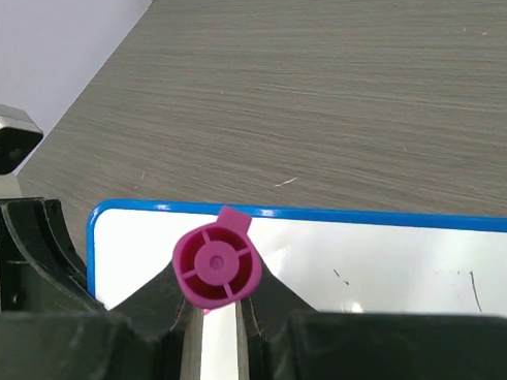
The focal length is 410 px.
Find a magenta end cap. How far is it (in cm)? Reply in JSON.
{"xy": [218, 267], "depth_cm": 8.5}
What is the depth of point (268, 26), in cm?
53.6
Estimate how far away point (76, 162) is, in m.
0.553
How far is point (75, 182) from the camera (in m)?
0.531
